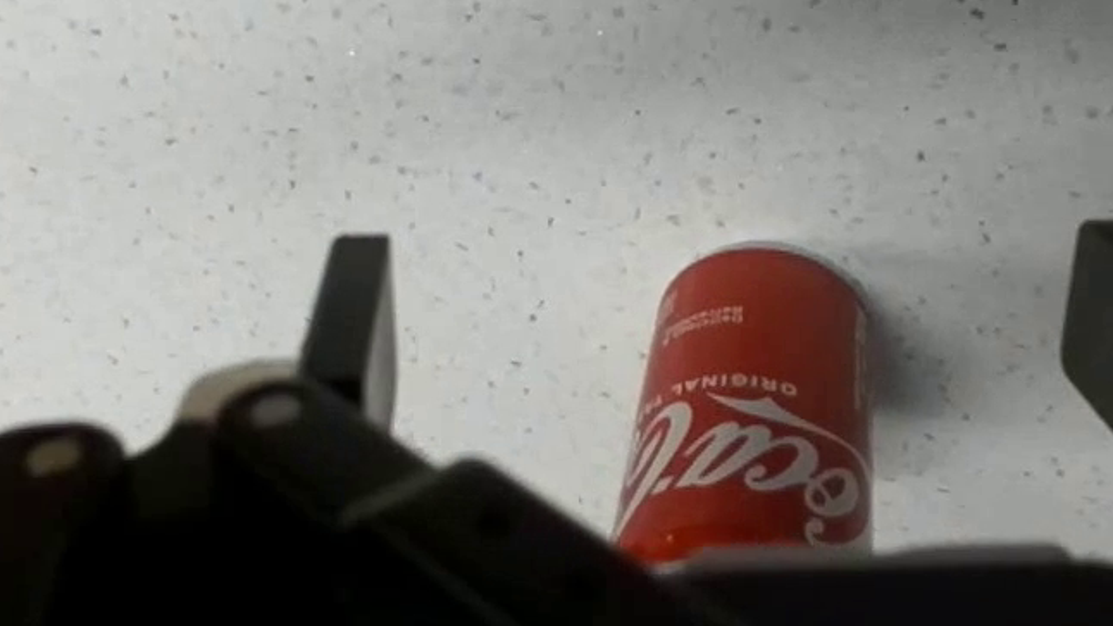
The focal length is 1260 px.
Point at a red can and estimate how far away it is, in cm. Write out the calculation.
Location: (753, 416)
Edges: (640, 404), (867, 404)
Span in the image = 867 - 640 = 227 px
True span ≈ 5.3 cm
Depth = focal length · true span / span in the image = 1260 · 5.3 / 227 = 29.4 cm
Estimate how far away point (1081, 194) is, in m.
0.301
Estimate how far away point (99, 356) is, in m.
0.424
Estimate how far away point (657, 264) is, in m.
0.344
